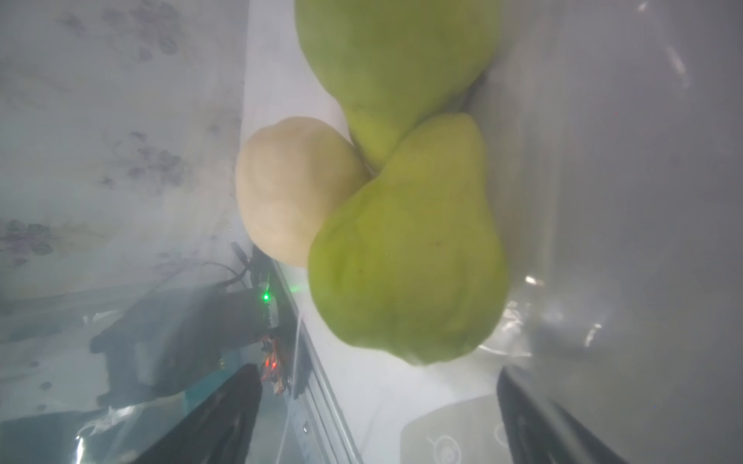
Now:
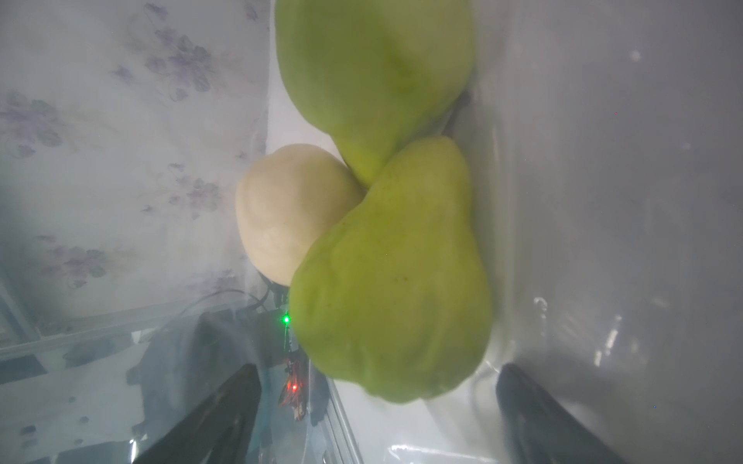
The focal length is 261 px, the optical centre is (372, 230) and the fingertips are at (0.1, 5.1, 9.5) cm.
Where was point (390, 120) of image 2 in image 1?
[418, 94]
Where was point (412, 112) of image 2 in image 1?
[441, 87]
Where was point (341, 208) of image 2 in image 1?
[347, 185]
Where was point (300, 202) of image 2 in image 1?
[308, 175]
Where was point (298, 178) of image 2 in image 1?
[307, 150]
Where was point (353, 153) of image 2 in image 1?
[369, 127]
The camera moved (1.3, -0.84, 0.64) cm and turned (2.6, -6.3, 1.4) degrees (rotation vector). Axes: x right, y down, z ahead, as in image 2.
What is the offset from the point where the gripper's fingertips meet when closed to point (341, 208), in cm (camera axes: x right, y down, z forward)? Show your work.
In image 1: (347, 185)
Lens distortion: small
Corrected for the turn = (347, 185) rotated by (-2.6, 6.3, -1.4) degrees = (375, 198)
Shift in x = 375 − 341 = 34 px
Pixels from centre = 375 − 372 = 3 px
Depth = (focal length × move right − pixels from centre × move ahead) ÷ shift = (261 × 1.3 − 3 × 0.64) ÷ 34 = (339.3 − 1.92) ÷ 34 = 337.38 ÷ 34 = 9.9 cm
Right of the camera = (x − centre x) × depth ÷ focal length = (341 − 372) × 9.9 ÷ 261 = -1.2 cm
Down from the camera = (y − centre y) × depth ÷ focal length = (208 − 230) × 9.9 ÷ 261 = -0.8 cm
From the fingertips = (right, down, depth) − fingertips = (-1.2, -0.8, 9.9) − (0.1, 5.1, 9.5) = (-1.3, -5.9, 0.4) cm
Between the fingers? no
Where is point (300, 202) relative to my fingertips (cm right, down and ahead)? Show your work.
In image 1: (308, 175)
Lens distortion: small
Corrected for the turn = (308, 175) rotated by (-2.6, 6.3, -1.4) degrees = (337, 189)
Shift in x = 337 − 300 = 37 px
Pixels from centre = 337 − 372 = -35 px
Depth = (focal length × move right − pixels from centre × move ahead) ÷ shift = (261 × 1.3 − (-35) × 0.64) ÷ 37 = (339.3 − (-22.4)) ÷ 37 = 361.7 ÷ 37 = 9.8 cm
Right of the camera = (x − centre x) × depth ÷ focal length = (300 − 372) × 9.8 ÷ 261 = -2.7 cm
Down from the camera = (y − centre y) × depth ÷ focal length = (202 − 230) × 9.8 ÷ 261 = -1.1 cm
From the fingertips = (right, down, depth) − fingertips = (-2.7, -1.1, 9.8) − (0.1, 5.1, 9.5) = (-2.8, -6.2, 0.3) cm
Between the fingers? no
